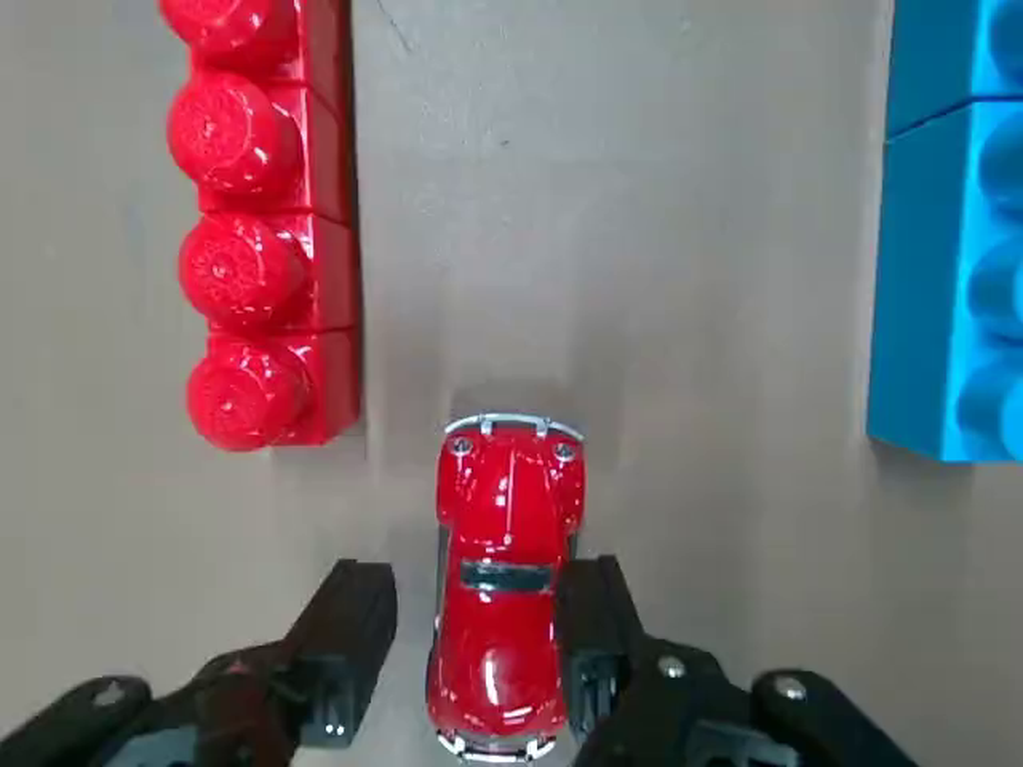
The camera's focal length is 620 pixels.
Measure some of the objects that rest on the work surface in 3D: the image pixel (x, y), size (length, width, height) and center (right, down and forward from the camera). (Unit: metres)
1. red toy block: [246, 146], [0.030, 0.029, 0.055], [-0.063, -0.060, 0.168] m
2. red toy block: [246, 274], [0.029, 0.029, 0.055], [-0.062, -0.029, 0.171] m
3. red toy block: [246, 395], [0.029, 0.029, 0.055], [-0.062, 0.001, 0.174] m
4. red toy car: [512, 486], [0.110, 0.041, 0.037], [-0.003, 0.065, 0.190] m

